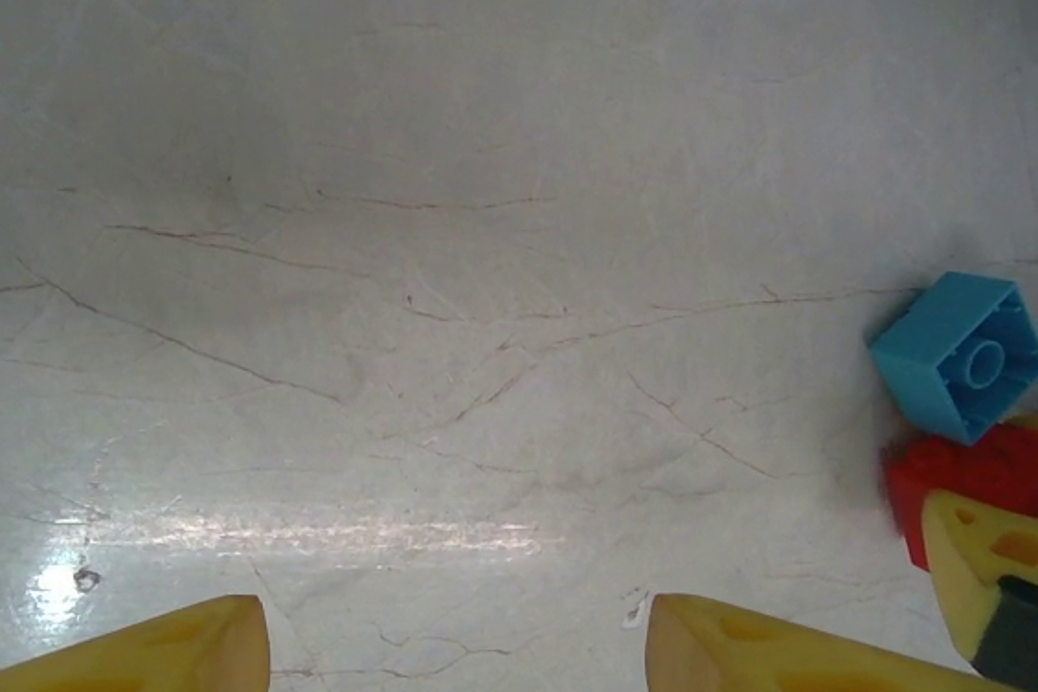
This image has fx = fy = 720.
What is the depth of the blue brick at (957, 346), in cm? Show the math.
Actual size ≈ 3.8 cm
Edge pixels: (916, 298), (1011, 410)
Size in pixels = sqrt((1011 - 916)^2 + (410 - 298)^2) = 147 px
Distance from the camera = focal length * actual size / size in pixels = 720 * 3.8 / 147 = 18.6 cm
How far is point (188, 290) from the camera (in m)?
0.14
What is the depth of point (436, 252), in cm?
15.2
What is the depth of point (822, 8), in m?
0.17
